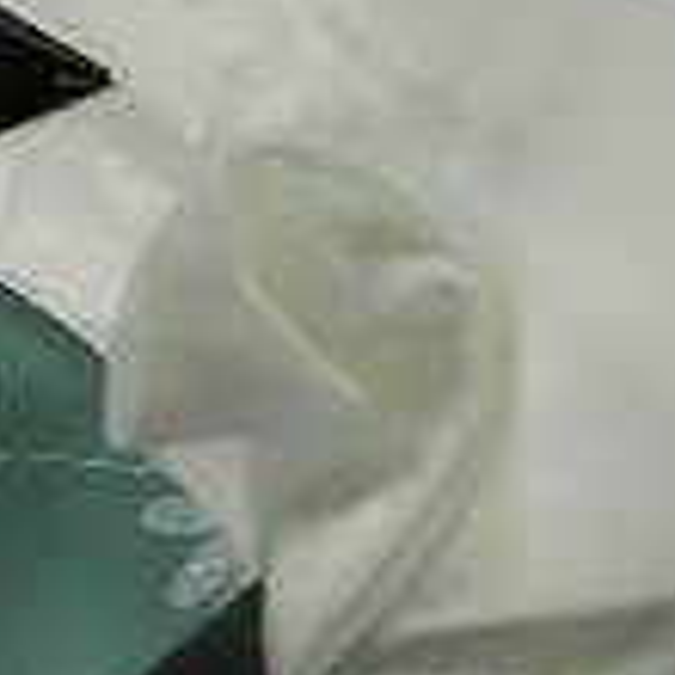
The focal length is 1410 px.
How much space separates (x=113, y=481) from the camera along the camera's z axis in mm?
483

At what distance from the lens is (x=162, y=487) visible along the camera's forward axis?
47.3cm

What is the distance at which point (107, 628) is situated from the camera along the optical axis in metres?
0.482

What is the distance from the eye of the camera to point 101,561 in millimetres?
484

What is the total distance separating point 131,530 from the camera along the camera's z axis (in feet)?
1.569

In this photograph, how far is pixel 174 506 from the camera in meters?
0.470

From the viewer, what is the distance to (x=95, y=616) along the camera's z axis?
485 millimetres

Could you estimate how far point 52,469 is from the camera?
497 millimetres

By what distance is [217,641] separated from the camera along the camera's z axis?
0.556 feet
